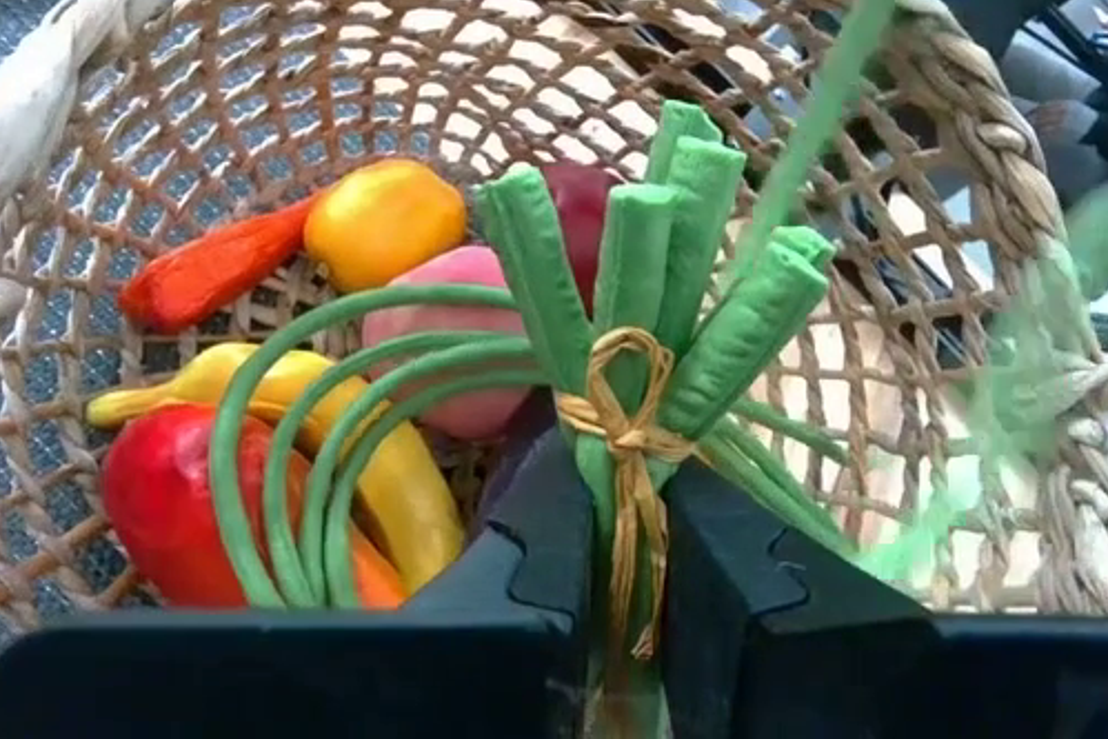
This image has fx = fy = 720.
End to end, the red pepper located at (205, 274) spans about 2.9 in.
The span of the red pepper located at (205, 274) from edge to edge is 1.1 in.
